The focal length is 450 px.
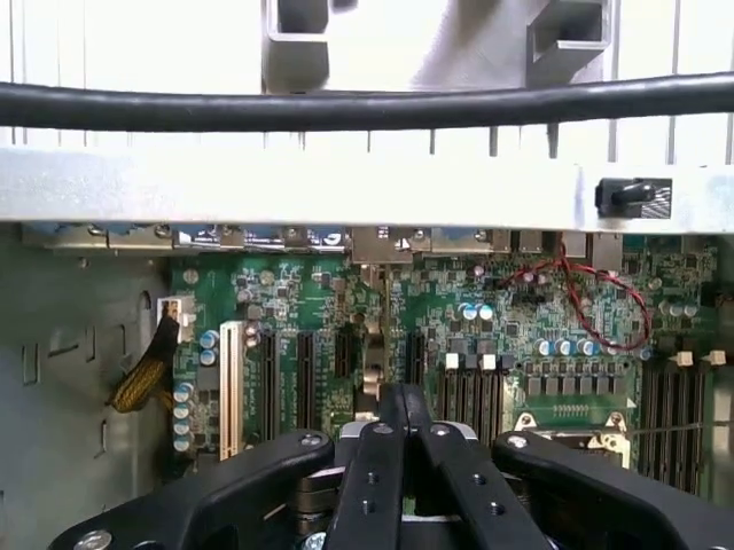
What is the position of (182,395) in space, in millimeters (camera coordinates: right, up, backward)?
(-100, -63, -246)

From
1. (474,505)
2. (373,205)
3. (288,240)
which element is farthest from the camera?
(288,240)

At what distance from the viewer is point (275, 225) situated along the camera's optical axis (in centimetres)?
10.4

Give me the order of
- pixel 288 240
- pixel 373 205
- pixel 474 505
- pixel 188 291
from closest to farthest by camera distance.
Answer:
1. pixel 474 505
2. pixel 373 205
3. pixel 288 240
4. pixel 188 291

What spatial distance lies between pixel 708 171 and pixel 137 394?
0.684ft

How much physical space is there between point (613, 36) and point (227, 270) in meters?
0.279

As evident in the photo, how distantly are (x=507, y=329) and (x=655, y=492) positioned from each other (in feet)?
0.592

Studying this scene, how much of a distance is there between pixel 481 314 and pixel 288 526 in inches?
6.89

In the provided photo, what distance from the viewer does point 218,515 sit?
0.279ft

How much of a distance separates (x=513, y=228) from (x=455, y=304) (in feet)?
0.513

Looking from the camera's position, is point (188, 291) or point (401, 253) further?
point (188, 291)

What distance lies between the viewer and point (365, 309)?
10.13 inches

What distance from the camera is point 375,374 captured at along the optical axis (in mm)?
201

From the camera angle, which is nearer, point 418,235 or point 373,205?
point 373,205

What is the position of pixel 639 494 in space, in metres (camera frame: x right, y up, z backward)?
(0.051, -0.040, -0.083)

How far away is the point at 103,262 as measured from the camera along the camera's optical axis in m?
0.191

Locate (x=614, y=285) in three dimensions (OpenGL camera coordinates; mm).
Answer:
(147, -3, -266)

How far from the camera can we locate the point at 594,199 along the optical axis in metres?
0.109

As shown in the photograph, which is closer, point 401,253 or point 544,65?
point 401,253

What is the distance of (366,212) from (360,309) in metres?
0.157

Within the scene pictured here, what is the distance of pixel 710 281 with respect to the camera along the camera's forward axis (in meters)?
0.270

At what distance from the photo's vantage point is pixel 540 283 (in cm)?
25.1

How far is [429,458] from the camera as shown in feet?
0.335
